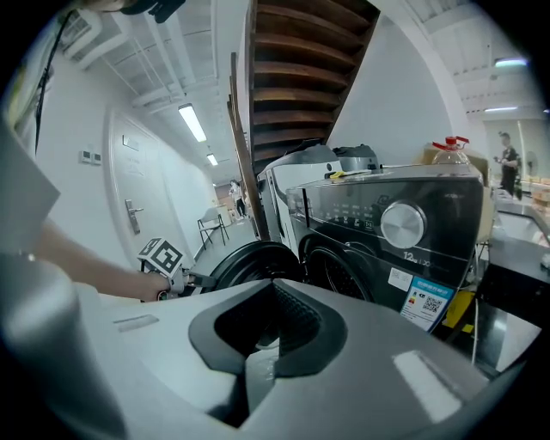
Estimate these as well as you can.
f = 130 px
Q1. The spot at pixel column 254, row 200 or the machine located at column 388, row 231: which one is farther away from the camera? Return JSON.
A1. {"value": "spot at pixel column 254, row 200"}

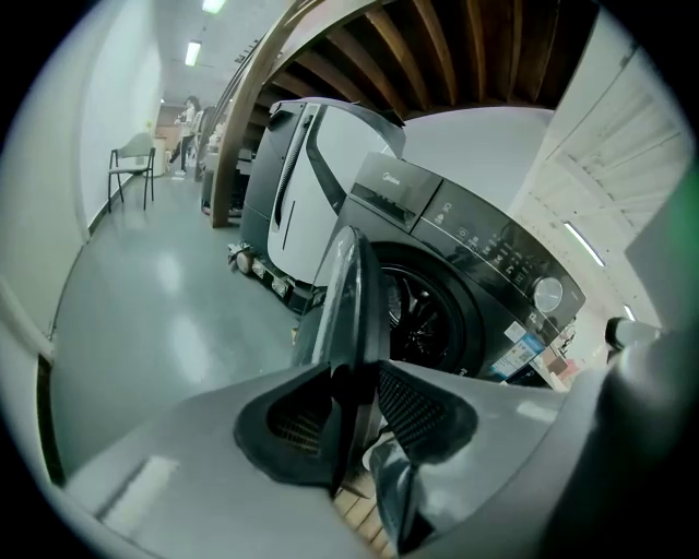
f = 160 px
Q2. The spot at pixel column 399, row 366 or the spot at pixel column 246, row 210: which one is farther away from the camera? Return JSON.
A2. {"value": "spot at pixel column 246, row 210"}

